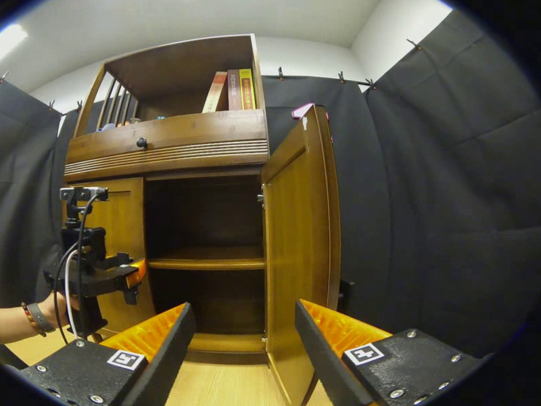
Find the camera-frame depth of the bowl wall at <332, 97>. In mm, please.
Can't see any bowl wall

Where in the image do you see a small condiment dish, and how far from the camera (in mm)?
No small condiment dish visible

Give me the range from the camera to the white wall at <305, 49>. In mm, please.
1404

